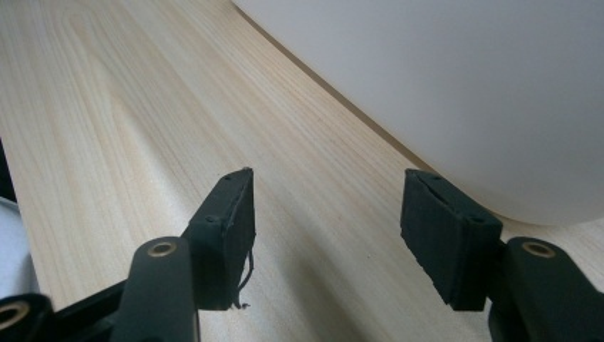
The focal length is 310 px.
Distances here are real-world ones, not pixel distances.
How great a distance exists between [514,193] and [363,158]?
6.0 centimetres

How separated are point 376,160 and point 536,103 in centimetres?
7.2

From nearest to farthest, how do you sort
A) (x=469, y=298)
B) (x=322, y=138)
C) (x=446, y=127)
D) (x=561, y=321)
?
(x=561, y=321), (x=469, y=298), (x=446, y=127), (x=322, y=138)

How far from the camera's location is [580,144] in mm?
75

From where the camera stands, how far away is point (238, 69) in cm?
18.3

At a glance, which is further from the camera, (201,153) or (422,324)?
(201,153)

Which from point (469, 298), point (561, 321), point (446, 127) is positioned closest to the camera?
point (561, 321)

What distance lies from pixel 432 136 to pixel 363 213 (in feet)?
0.14

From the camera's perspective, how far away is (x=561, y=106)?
0.233 ft

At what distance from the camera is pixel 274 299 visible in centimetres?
12.0

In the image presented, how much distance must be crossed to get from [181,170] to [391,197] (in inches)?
4.01

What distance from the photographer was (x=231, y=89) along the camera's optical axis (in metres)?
0.18

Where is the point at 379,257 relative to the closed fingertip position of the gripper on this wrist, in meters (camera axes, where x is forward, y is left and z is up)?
(0.010, -0.022, -0.028)

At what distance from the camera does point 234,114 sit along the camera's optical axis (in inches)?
6.59

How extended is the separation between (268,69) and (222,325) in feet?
0.44

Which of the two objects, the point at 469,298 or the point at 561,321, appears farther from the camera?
the point at 469,298

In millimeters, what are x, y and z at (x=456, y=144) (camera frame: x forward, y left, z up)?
(108, -54, 9)

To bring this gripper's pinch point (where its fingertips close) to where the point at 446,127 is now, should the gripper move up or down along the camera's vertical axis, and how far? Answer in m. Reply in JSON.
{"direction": "up", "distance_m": 0.021}

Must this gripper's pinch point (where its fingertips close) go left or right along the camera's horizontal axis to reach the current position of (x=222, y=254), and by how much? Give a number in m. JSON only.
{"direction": "left", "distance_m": 0.025}

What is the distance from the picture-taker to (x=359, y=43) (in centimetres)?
11.7

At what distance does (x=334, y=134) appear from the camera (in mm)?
153

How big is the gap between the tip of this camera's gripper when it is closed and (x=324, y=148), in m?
0.04

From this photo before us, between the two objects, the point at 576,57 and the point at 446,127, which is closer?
the point at 576,57

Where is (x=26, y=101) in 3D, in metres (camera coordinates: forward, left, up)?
(0.197, 0.176, 0.044)

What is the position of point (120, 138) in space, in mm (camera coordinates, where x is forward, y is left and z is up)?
(171, 100, 18)

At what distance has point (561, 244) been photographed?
11.6 cm

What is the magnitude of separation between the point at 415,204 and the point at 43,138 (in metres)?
0.21
